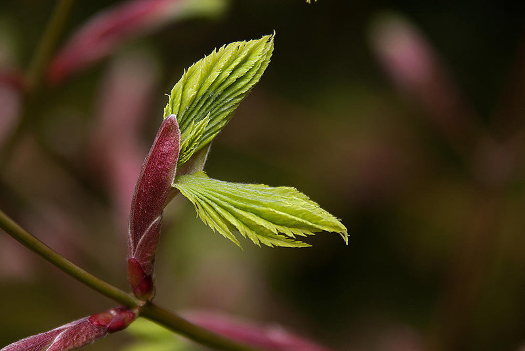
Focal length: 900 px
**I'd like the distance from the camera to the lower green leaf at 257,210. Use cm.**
12.1

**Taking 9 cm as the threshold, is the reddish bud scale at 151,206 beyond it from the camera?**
yes

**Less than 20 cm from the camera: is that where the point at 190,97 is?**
yes

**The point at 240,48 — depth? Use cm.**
12.4

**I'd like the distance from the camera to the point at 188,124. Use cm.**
12.9

